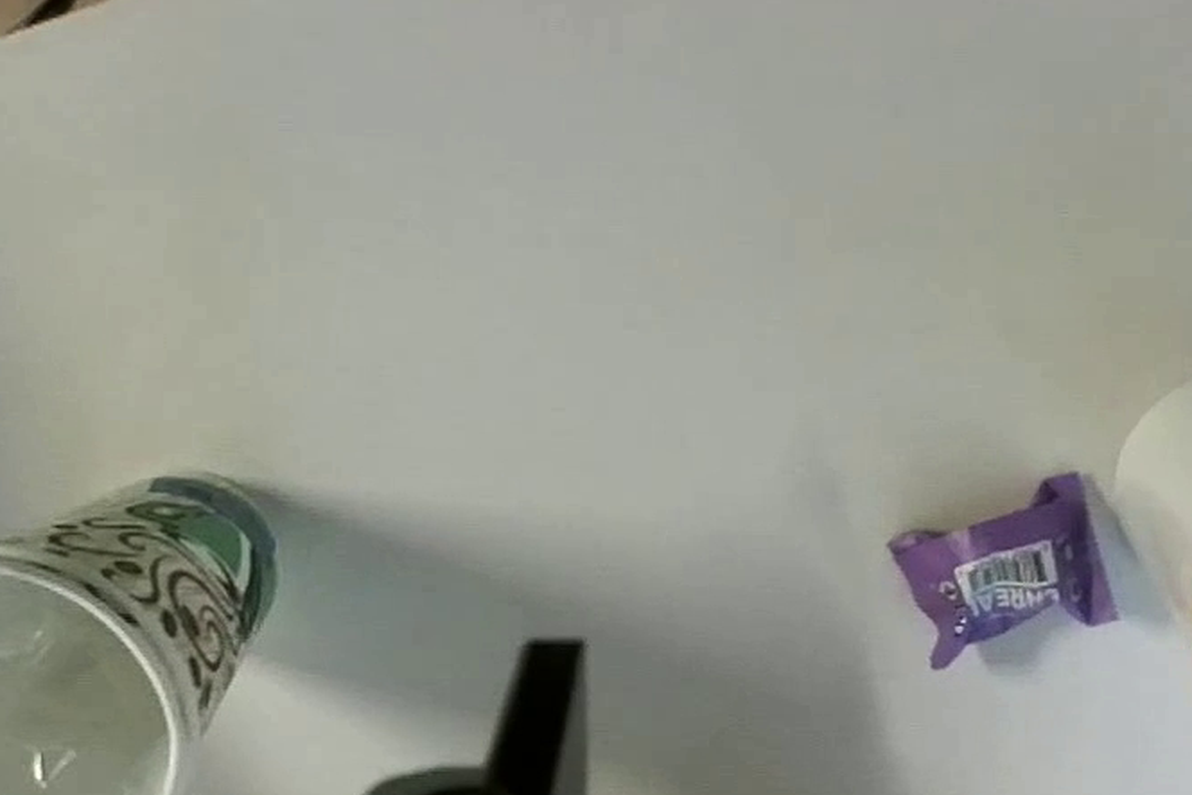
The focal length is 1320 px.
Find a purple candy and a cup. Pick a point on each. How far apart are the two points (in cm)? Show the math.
Purple candy: pixel (1011, 569), depth ≈ 40.8 cm
Cup: pixel (29, 663), depth ≈ 33.6 cm
Gap in the image plane ≈ 26.9 cm
Depth gap = 40.8 − 33.6 = 7.2 cm
Distance = √(gap in the image plane² + depth gap²) = √(26.9² + 7.2²) = 27.8 cm
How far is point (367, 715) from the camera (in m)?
0.46
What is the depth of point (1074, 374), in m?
0.41
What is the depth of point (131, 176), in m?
0.40
